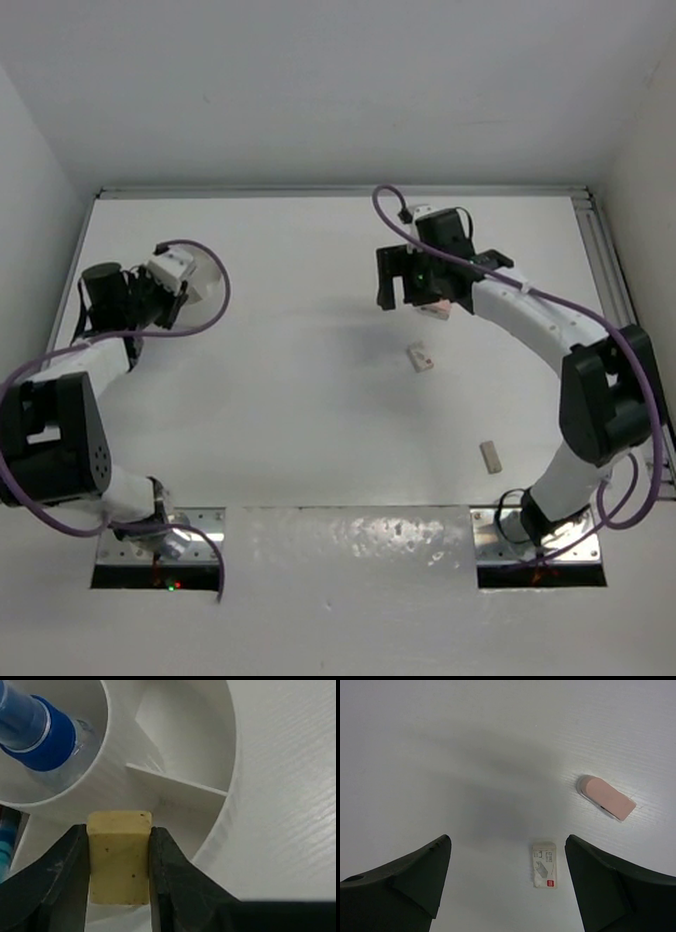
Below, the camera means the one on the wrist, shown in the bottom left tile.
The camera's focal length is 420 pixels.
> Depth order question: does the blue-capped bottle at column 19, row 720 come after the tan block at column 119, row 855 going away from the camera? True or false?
False.
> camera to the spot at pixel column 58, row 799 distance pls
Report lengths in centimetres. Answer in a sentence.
The camera sees the spot at pixel column 58, row 799 at a depth of 14.0 cm.
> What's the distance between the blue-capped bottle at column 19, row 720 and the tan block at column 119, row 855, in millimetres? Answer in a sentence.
The vector from the blue-capped bottle at column 19, row 720 to the tan block at column 119, row 855 has a length of 52 mm.
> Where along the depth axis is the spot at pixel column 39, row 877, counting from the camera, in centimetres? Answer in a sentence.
The estimated depth of the spot at pixel column 39, row 877 from the camera is 9.6 cm.
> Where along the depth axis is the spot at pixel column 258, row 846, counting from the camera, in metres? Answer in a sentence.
From the lens, the spot at pixel column 258, row 846 is about 0.240 m away.
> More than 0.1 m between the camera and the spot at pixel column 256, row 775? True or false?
True.
